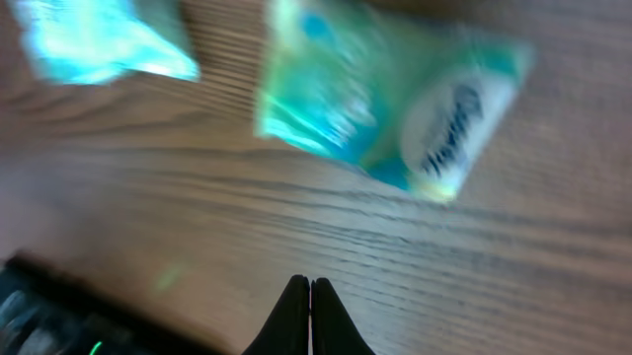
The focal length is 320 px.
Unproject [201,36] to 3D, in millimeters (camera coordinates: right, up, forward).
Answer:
(-49, 61, 139)

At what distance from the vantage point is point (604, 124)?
102 mm

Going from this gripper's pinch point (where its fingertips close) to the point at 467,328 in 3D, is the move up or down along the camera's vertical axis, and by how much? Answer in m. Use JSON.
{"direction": "down", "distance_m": 0.041}

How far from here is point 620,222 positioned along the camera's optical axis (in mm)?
113

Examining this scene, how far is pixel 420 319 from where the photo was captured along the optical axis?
167 millimetres

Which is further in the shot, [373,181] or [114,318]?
[114,318]

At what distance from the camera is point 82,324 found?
0.267m

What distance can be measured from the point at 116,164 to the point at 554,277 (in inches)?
9.40

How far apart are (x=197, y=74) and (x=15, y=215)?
0.869 feet

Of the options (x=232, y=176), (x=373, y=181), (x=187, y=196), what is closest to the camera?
(x=373, y=181)

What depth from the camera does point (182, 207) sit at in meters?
0.195

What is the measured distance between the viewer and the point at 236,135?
6.15 inches

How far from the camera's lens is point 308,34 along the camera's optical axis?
0.392 feet

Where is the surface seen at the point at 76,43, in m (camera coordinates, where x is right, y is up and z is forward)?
(-0.096, 0.054, 0.128)

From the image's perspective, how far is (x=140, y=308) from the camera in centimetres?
27.6

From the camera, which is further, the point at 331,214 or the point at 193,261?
the point at 193,261

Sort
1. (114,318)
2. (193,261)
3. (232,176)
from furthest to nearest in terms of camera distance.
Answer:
(114,318) → (193,261) → (232,176)

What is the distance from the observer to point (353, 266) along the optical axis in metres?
0.167

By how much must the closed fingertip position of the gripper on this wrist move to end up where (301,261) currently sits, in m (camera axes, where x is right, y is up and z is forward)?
(-0.006, -0.013, 0.084)

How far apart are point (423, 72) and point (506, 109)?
3.1cm

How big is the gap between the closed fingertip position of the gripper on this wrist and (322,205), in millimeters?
65

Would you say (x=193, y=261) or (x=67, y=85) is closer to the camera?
(x=67, y=85)

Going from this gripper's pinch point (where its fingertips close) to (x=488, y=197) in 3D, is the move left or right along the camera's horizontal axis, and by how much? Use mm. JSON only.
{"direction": "right", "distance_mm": 69}

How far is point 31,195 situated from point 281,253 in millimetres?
226

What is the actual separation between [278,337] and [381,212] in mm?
96

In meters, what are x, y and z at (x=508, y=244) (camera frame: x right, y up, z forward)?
(0.080, -0.028, 0.131)

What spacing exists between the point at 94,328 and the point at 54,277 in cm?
8.2
